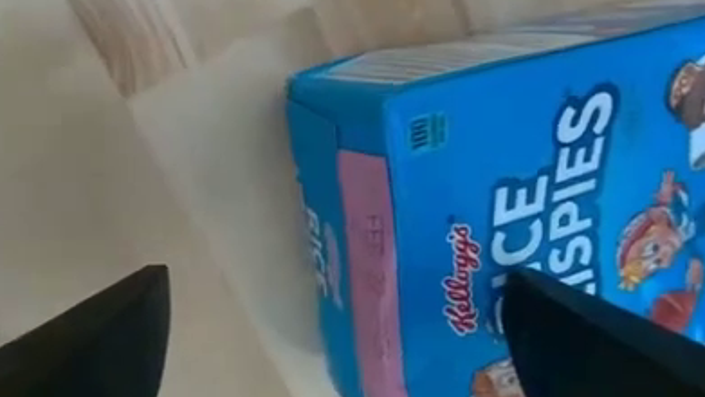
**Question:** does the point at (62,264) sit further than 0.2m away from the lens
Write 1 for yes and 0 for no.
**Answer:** 0

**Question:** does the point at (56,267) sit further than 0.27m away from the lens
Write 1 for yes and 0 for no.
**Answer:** 0

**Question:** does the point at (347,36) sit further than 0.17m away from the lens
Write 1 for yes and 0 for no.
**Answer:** 0

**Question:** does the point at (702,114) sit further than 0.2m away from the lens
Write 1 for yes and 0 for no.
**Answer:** 0

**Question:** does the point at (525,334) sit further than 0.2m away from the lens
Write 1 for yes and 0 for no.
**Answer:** 0

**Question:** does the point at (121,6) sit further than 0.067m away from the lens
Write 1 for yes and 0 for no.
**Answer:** 1

